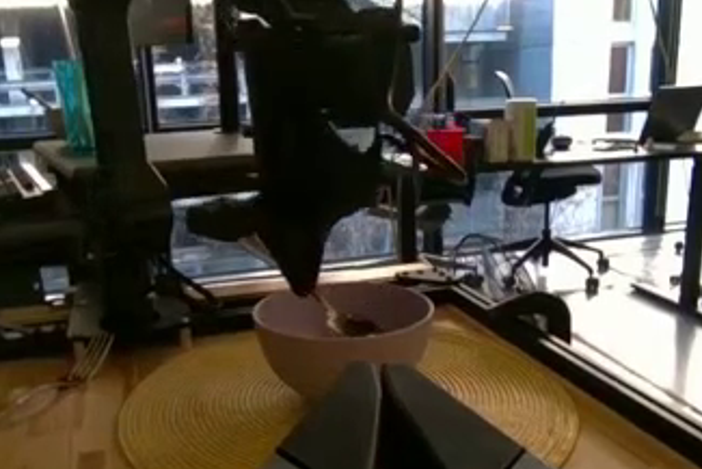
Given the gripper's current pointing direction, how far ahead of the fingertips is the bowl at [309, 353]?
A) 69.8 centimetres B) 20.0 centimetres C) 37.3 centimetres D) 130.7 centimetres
C) 37.3 centimetres
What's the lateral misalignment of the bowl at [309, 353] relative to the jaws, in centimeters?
1.9 centimetres to the left
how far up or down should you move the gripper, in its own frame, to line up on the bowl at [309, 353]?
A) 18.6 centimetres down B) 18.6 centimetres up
A) 18.6 centimetres down
